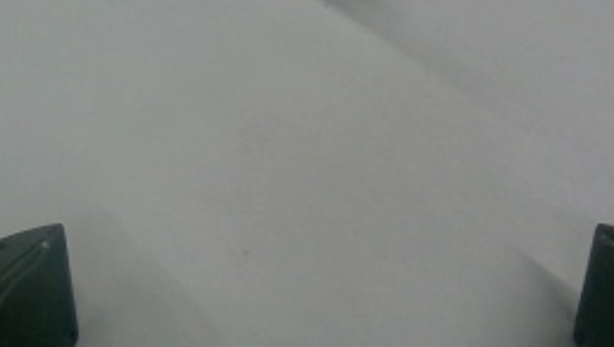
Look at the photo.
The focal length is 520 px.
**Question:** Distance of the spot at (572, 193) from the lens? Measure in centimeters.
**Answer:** 11.7 centimeters or so.

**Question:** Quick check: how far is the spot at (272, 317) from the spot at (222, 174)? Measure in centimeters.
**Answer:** Just about 3.4 centimeters.

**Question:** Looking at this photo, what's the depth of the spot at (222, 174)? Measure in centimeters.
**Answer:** Its depth is about 11.4 centimeters.

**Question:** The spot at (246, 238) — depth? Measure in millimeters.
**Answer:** The depth is 107 millimeters.

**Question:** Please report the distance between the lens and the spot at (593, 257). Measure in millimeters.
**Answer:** Maybe 82 millimeters.

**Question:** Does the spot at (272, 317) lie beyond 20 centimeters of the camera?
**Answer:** nope

